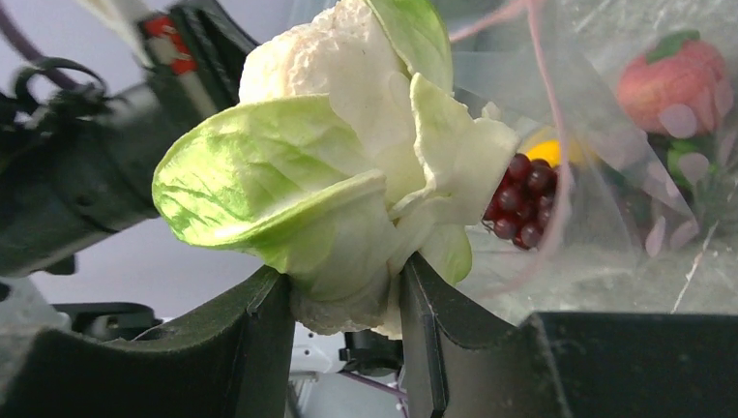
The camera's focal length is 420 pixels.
Could you work out the distance between the cauliflower near (339, 119) and pixel (49, 111)? 13.5 cm
Could you work out the distance between pixel (651, 2) and pixel (231, 366)? 47.7 cm
Could you work out the distance between pixel (533, 141) and pixel (373, 162)? 40.8 cm
Could you work out the distance between pixel (424, 372) and pixel (287, 95)? 7.5 cm
depth from camera for the cauliflower near (339, 119) 11.1 cm
Pixel (49, 111) or pixel (373, 162), farther from camera? pixel (49, 111)
